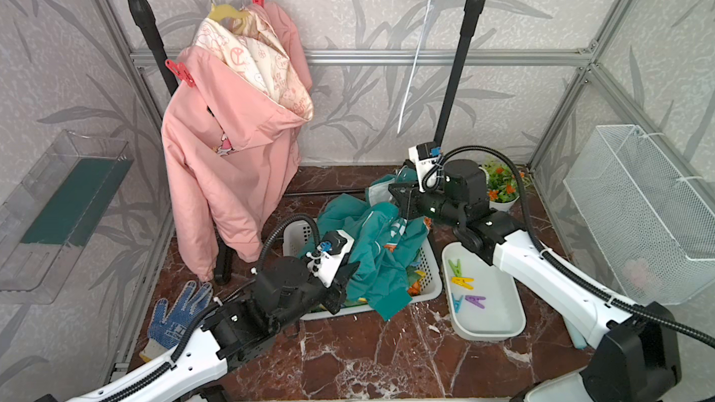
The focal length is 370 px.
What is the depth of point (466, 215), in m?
0.615
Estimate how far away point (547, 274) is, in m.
0.506
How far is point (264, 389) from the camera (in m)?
0.809
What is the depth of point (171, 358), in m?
0.476
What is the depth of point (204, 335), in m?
0.509
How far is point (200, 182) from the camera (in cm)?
66.6
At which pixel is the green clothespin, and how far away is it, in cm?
(456, 268), 97.6 cm
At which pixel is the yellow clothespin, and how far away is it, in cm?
(457, 280), 95.2 cm
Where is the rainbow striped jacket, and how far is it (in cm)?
(414, 276), 88.0 cm
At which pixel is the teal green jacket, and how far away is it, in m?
(379, 234), 0.727 m
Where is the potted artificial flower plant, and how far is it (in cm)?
(504, 185), 98.3 cm
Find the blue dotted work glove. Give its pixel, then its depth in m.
(165, 327), 0.889 m
